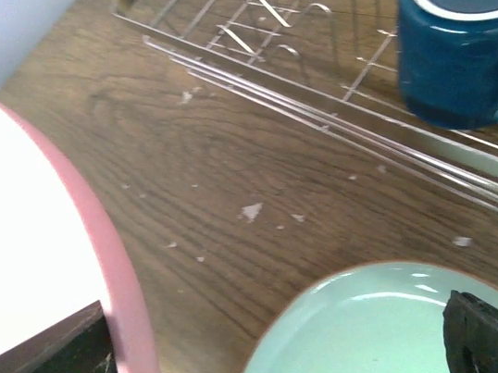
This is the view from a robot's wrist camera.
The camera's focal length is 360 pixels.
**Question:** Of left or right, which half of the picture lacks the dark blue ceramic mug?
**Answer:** left

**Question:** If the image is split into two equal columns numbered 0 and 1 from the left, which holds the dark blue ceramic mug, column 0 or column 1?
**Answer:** column 1

